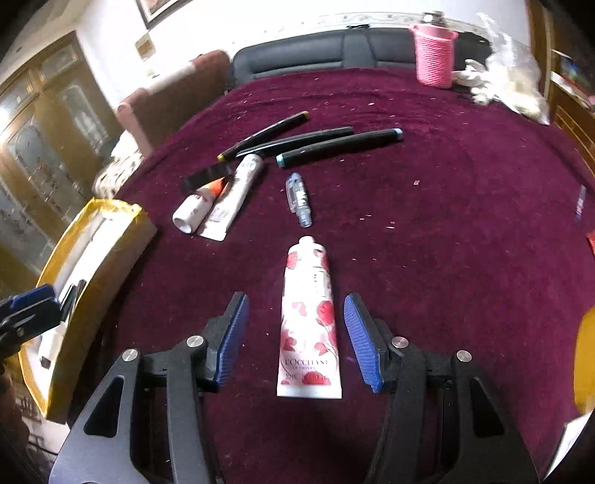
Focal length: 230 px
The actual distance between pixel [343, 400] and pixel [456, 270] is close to 0.111 metres.
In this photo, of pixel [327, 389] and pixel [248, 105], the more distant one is pixel [248, 105].
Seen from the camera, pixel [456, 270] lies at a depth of 0.127 metres.
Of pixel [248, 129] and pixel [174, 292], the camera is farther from pixel [248, 129].
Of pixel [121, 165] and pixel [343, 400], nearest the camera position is pixel [343, 400].
